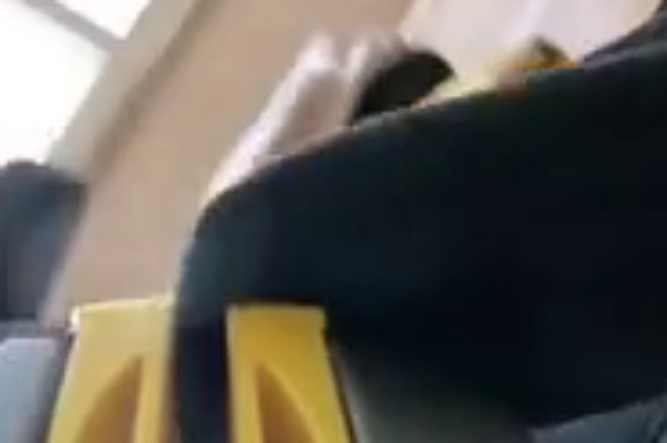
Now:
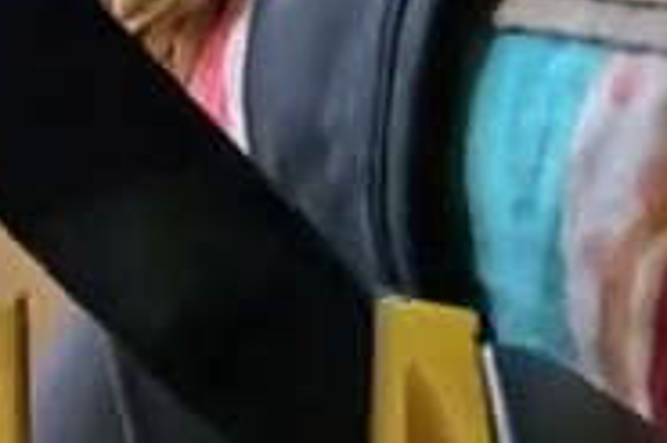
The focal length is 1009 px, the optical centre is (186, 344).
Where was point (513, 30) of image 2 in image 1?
out of view
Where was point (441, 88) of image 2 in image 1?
out of view
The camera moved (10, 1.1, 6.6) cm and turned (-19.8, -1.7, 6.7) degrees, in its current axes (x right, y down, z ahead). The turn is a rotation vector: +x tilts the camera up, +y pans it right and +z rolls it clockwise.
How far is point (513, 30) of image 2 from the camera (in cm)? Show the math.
In image 1: out of view, so can't triangulate
Depth by eye ≈ 21.3 cm
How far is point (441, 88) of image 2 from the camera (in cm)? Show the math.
In image 1: out of view, so can't triangulate
Depth by eye ≈ 23.6 cm
